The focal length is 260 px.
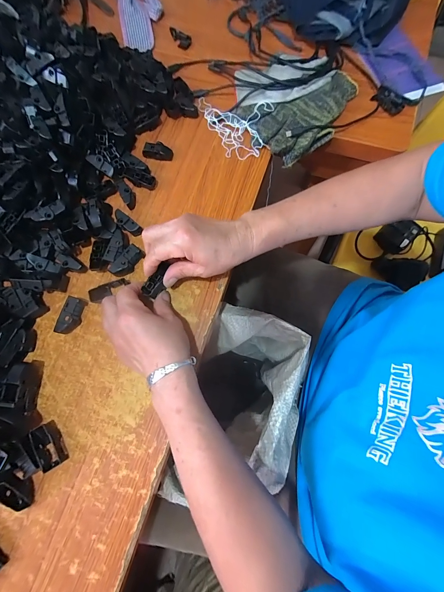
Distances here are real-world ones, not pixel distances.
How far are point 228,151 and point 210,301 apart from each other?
0.789 ft

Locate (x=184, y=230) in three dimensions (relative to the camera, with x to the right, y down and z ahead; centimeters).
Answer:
(-3.9, -6.9, 27.9)

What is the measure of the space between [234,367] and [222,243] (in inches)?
22.06

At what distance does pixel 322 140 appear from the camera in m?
0.418

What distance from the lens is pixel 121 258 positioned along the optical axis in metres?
0.354

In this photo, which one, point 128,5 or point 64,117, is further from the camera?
point 128,5

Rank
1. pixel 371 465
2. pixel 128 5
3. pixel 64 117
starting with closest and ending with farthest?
pixel 371 465 → pixel 64 117 → pixel 128 5

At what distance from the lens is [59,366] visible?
34.4 centimetres

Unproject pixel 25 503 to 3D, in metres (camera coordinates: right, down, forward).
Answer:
(-0.223, 0.235, 0.299)

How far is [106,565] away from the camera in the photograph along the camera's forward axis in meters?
0.286

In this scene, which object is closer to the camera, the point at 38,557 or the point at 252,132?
the point at 38,557

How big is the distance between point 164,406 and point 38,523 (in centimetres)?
21.3

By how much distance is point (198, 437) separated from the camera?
0.249m

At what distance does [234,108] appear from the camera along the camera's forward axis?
0.420 meters

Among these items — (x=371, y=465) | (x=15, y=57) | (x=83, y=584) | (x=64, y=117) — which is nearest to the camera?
(x=371, y=465)

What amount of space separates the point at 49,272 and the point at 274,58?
473mm

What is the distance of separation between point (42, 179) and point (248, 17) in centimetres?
47.7

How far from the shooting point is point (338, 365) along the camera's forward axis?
0.327 m

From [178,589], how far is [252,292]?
0.563 meters

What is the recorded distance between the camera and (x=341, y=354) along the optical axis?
0.334m

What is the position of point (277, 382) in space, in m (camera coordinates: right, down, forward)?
(0.075, 0.117, 0.358)

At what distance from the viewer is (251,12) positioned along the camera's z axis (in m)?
0.489

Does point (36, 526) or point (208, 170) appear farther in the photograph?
point (208, 170)
